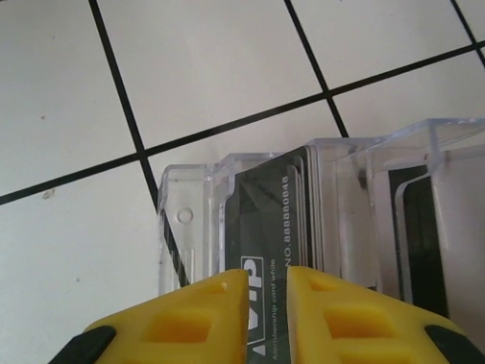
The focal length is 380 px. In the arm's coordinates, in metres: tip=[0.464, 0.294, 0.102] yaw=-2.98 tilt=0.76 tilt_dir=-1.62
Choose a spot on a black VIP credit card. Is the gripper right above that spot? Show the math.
Black VIP credit card: at (271, 212)
Going straight down, the gripper lands at: (252, 281)
Offset right in the picture ≈ 0.005 m
Offset up in the picture ≈ 0.020 m
Picture right, in the arm's axes = (cos(yaw), sin(yaw)) = (cos(-2.98), sin(-2.98)) = (-0.987, -0.161)
Picture up, in the arm's axes = (-sin(yaw), cos(yaw)) = (0.161, -0.987)
Move = offset right × picture right + offset up × picture up = 0.005 × (-0.987, -0.161) + 0.020 × (0.161, -0.987) = (-0.002, -0.021) m
Goal = tip + move = (0.464, 0.294) + (-0.002, -0.021) = (0.462, 0.273) m
Length of the move = √((-0.002)² + (-0.021)²) = 0.021 m
Lined up (within 0.02 m)? 0.021 ≥ 0.02, so no
